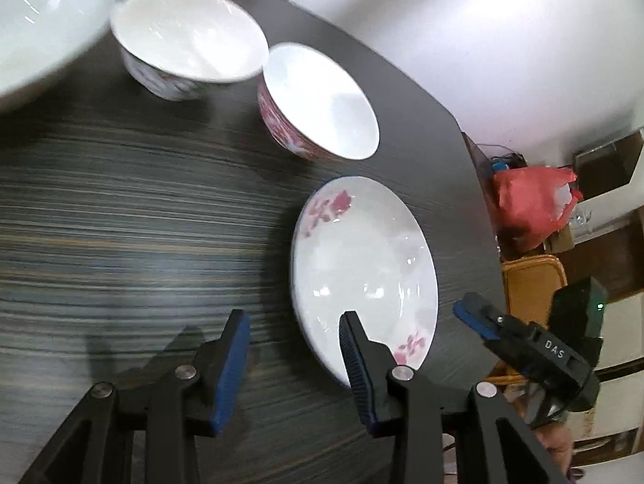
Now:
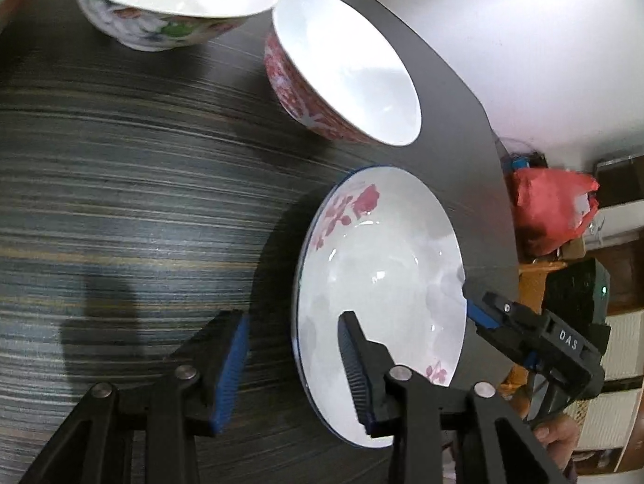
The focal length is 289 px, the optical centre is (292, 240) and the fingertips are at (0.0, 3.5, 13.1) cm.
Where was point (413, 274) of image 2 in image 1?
[385, 259]
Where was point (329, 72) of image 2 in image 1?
[307, 107]
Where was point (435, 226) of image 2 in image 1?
[401, 221]
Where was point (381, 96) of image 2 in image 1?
[348, 123]
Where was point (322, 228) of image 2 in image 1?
[307, 224]
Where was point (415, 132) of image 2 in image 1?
[374, 147]
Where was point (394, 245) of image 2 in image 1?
[367, 236]
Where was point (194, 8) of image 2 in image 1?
[206, 67]
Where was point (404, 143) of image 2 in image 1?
[364, 158]
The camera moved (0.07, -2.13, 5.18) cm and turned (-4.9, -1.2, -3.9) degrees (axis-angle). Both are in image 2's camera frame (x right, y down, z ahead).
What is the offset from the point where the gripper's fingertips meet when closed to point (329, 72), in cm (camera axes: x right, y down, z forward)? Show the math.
In image 1: (307, 107)
Lens distortion: too large to triangulate
Depth ≈ 15.9 cm
Right of the camera ≈ 2.3 cm
Down from the camera ≈ -10.6 cm
Offset = (right, down, depth) - fingertips = (2.3, -10.6, 15.9) - (0.0, 3.5, 13.1) = (2.3, -14.1, 2.8) cm
Is that point where the fingertips would close? no
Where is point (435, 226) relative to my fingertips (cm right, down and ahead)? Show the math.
In image 1: (401, 221)
Lens distortion: too large to triangulate
Depth ≈ 19.5 cm
Right of the camera ≈ 10.5 cm
Down from the camera ≈ -1.0 cm
Offset = (right, down, depth) - fingertips = (10.5, -1.0, 19.5) - (0.0, 3.5, 13.1) = (10.5, -4.5, 6.4) cm
Is that point where the fingertips would close? no
